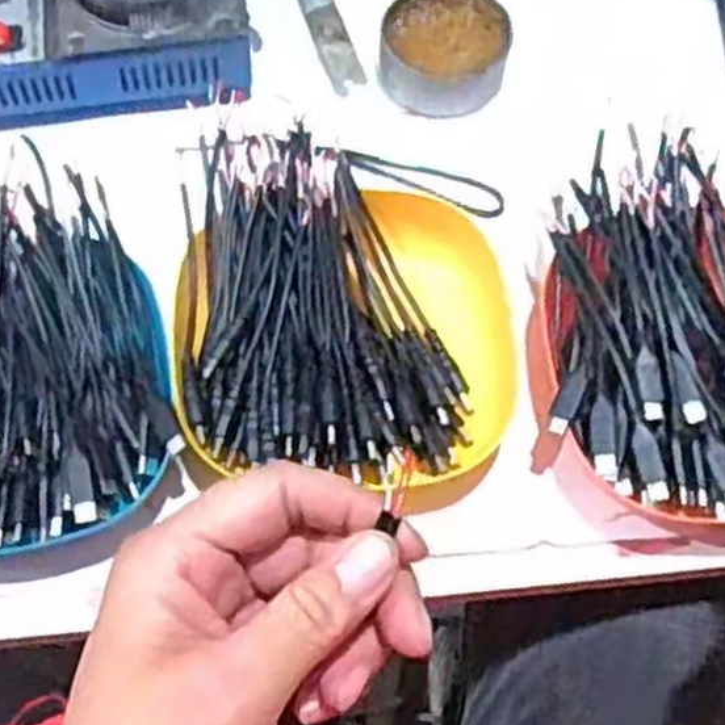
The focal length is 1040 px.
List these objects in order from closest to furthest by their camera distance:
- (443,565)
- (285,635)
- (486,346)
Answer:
(285,635)
(443,565)
(486,346)

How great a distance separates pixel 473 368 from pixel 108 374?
15.3 centimetres

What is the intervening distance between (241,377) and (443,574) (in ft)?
0.361

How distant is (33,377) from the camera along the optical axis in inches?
16.30

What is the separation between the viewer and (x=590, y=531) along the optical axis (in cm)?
42.1

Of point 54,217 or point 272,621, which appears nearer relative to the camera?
point 272,621

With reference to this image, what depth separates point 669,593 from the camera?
0.451 meters

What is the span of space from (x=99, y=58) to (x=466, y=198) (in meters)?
0.185

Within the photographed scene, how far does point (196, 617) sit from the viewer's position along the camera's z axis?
27.2 cm

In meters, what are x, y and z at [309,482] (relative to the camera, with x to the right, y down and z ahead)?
(-0.015, 0.033, 0.287)

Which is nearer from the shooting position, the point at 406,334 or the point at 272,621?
the point at 272,621

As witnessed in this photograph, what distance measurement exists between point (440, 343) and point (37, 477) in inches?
6.91

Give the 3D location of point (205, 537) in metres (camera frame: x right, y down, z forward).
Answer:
(-0.042, 0.047, 0.277)

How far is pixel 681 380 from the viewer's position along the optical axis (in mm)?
414

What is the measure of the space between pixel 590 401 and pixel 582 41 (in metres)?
0.232

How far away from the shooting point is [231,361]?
41.4 cm

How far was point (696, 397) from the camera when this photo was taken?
0.413 metres

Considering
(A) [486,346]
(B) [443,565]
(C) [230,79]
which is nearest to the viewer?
(B) [443,565]

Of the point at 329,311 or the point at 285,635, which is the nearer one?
the point at 285,635

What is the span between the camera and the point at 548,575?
0.415 metres

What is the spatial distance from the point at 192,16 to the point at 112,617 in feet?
1.045

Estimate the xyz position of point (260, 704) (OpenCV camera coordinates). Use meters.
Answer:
(-0.026, 0.086, 0.261)

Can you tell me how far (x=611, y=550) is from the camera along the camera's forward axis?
41.9 centimetres
